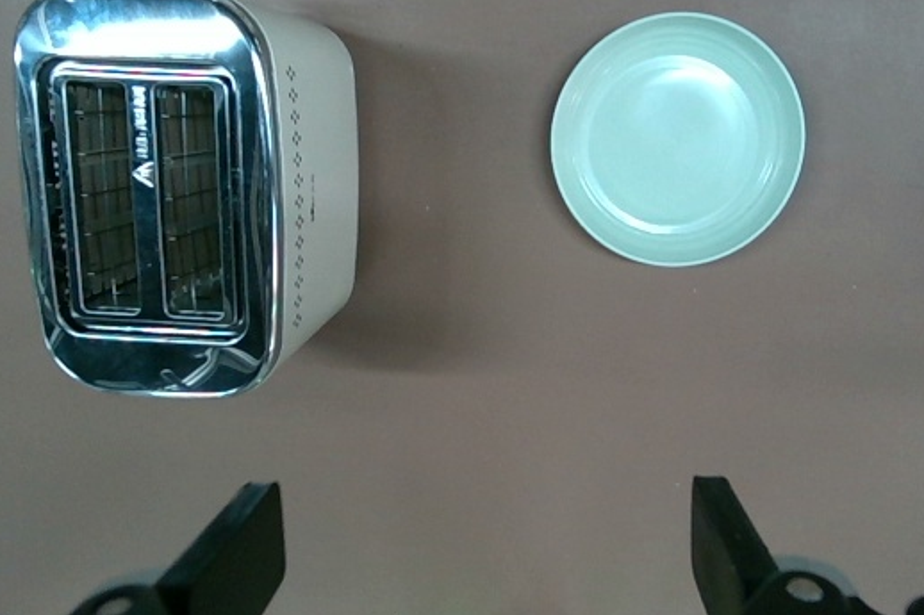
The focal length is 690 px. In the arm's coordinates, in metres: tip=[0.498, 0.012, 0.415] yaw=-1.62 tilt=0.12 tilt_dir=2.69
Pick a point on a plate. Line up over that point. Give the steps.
Plate: pixel (678, 136)
Spot straight below the gripper: (548, 206)
Offset right in the picture ≈ 0.106 m
Offset up in the picture ≈ 0.057 m
Picture right, in the arm's axes = (cos(yaw), sin(yaw)) = (cos(-1.62), sin(-1.62)) = (-0.049, -0.999)
Picture up, in the arm's axes = (-sin(yaw), cos(yaw)) = (0.999, -0.049)
Move = offset right * picture right + offset up * picture up = 0.106 * (-0.049, -0.999) + 0.057 * (0.999, -0.049) = (0.052, -0.109) m
Goal = tip + move = (0.498, 0.012) + (0.052, -0.109) = (0.550, -0.097) m
Length of the move = sqrt(0.052^2 + (-0.109)^2) = 0.121 m
Lined up already (within 0.02 m)? 0.121 >= 0.02, so no
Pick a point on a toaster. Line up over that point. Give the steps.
Toaster: pixel (186, 114)
Spot straight below the gripper: (548, 206)
Offset right in the picture ≈ -0.212 m
Offset up in the picture ≈ 0.085 m
Picture right, in the arm's axes = (cos(yaw), sin(yaw)) = (cos(-1.62), sin(-1.62)) = (-0.049, -0.999)
Picture up, in the arm's axes = (-sin(yaw), cos(yaw)) = (0.999, -0.049)
Move = offset right * picture right + offset up * picture up = -0.212 * (-0.049, -0.999) + 0.085 * (0.999, -0.049) = (0.095, 0.208) m
Goal = tip + move = (0.498, 0.012) + (0.095, 0.208) = (0.593, 0.220) m
Length of the move = sqrt(0.095^2 + 0.208^2) = 0.229 m
Lined up already (within 0.02 m)? 0.229 >= 0.02, so no
